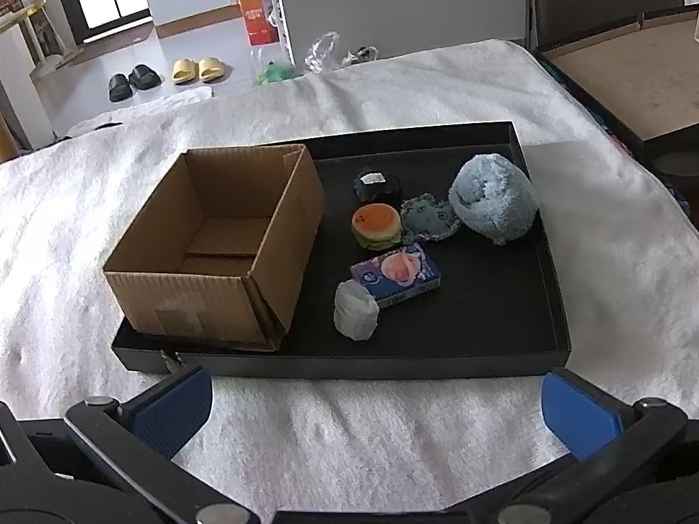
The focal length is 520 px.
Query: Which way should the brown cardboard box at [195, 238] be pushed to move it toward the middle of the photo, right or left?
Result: right
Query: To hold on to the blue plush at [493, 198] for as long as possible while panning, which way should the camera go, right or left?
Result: right
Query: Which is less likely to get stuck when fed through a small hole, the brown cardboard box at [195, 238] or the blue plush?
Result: the blue plush
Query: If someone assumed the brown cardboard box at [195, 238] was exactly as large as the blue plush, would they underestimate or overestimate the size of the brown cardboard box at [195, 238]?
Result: underestimate
